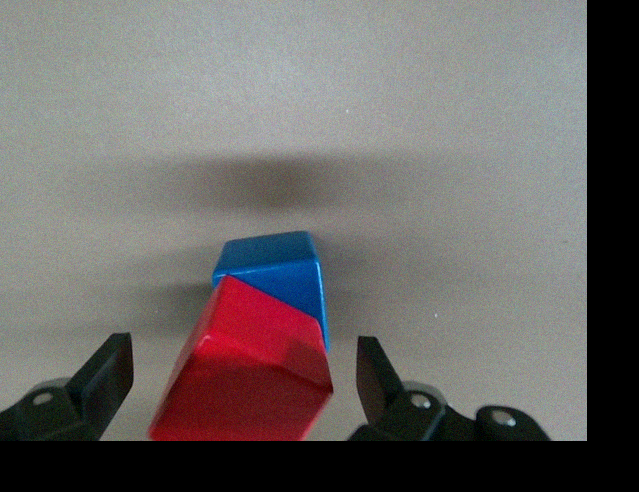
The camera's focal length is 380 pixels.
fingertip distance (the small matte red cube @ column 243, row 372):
1.4 inches
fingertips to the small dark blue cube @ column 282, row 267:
0.6 inches right, then 1.2 inches up, then 0.5 inches forward
